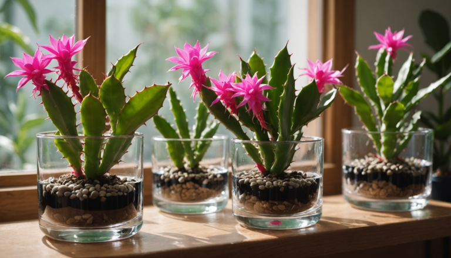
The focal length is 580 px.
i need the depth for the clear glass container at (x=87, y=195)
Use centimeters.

63.7 centimeters.

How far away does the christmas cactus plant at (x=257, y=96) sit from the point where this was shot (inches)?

26.1 inches.

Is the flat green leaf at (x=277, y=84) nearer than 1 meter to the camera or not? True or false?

True.

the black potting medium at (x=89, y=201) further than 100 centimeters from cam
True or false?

False.

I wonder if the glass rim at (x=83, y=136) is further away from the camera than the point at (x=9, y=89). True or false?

False.

